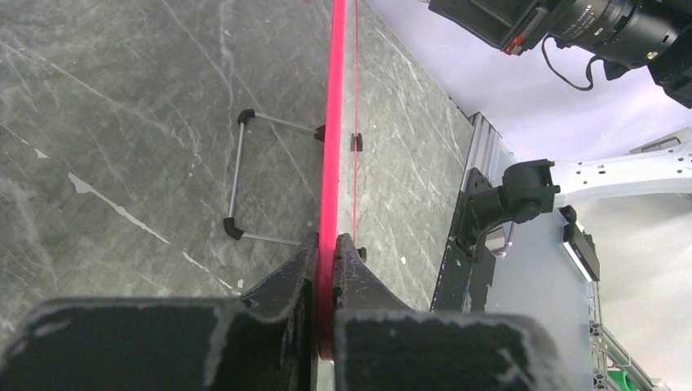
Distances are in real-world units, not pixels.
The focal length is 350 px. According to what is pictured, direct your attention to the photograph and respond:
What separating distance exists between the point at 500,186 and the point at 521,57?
30.1cm

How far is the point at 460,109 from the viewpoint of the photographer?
82.8cm

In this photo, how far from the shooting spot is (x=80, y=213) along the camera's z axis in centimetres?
28.7

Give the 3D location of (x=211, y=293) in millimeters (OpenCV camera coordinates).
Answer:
(-126, 91, 331)

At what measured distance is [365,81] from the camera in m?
0.595

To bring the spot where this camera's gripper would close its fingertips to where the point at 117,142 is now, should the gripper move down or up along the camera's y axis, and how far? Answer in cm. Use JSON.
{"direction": "up", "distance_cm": 6.9}

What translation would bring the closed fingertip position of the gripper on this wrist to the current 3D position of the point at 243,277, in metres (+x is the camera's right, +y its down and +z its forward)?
(-0.096, 0.063, 0.206)

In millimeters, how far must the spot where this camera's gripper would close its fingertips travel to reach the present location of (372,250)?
334

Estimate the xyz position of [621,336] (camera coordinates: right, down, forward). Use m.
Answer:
(0.883, 0.444, 1.111)

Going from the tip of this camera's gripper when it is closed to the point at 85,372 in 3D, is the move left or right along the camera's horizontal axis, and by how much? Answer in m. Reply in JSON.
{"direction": "left", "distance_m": 0.017}

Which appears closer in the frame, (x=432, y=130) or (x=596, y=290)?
(x=432, y=130)

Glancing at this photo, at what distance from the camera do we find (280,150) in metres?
0.436

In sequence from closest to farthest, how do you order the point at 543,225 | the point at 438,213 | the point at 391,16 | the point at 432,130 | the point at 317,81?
the point at 317,81
the point at 438,213
the point at 432,130
the point at 391,16
the point at 543,225

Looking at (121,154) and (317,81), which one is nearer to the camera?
(121,154)

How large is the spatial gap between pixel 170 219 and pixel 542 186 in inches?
20.18

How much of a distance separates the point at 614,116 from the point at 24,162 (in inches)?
37.24

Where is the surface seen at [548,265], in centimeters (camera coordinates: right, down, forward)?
(46.7, 15.6, 80.1)

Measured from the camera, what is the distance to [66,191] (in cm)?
28.6

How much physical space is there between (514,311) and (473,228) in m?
0.177

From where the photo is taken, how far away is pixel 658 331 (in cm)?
105.4

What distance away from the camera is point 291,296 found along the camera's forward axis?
8.2 centimetres

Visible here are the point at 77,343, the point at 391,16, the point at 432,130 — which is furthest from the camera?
the point at 391,16

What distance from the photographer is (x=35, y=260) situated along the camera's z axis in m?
0.261

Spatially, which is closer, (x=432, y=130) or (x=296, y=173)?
(x=296, y=173)

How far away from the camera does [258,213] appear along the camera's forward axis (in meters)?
0.388

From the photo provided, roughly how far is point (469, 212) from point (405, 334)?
2.110 feet

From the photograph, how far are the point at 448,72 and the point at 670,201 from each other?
74.3 cm
